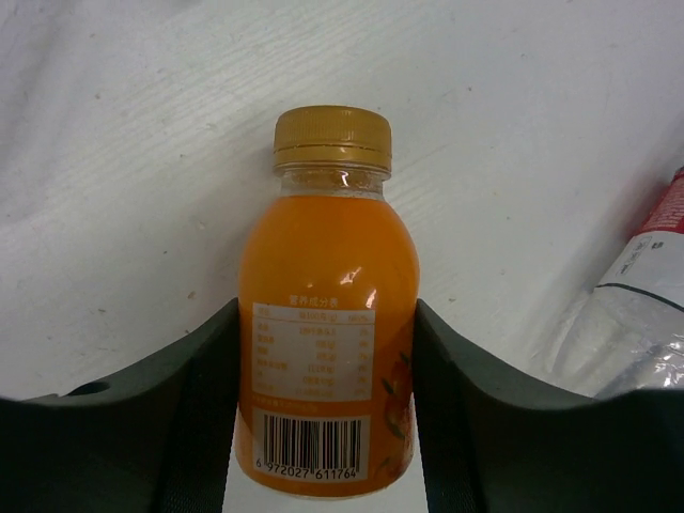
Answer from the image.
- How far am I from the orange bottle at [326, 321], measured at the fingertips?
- It's 0.037 metres.
